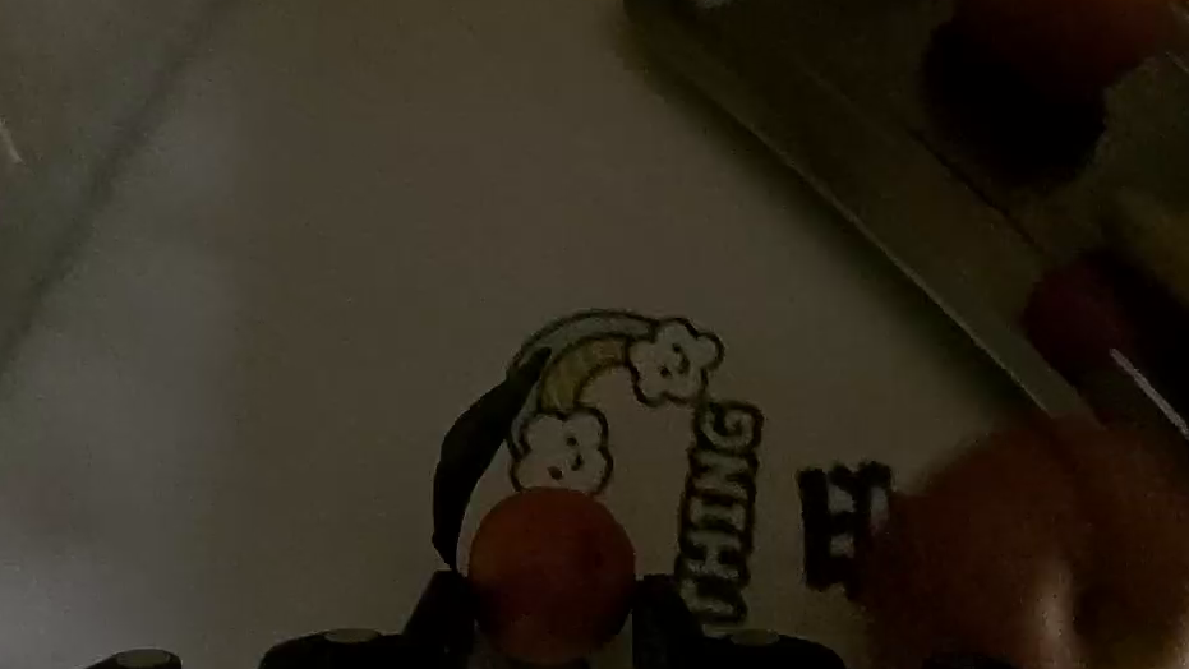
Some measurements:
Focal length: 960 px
Prompt: To head to the tray at (800, 18), should the round red-orange fruit at (552, 559) move down or up in the image?
Response: Up

Prompt: To bring the tray at (800, 18) to the round red-orange fruit at (552, 559), should the robot move it toward the left or the right side of the image?
Response: Left

Prompt: Which is it for the tray at (800, 18) to reach the round red-orange fruit at (552, 559): farther from the camera, or closer to it?
Response: Closer

